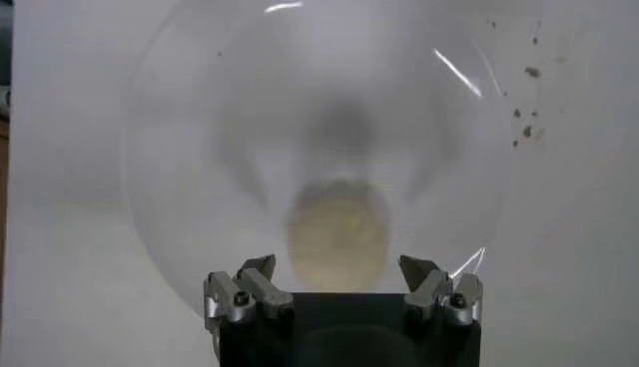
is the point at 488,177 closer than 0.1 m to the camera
No
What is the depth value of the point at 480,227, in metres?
0.305 m
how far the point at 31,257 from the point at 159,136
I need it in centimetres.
14.1 cm
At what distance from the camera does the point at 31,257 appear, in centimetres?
26.1 cm
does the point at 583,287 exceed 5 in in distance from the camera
Yes
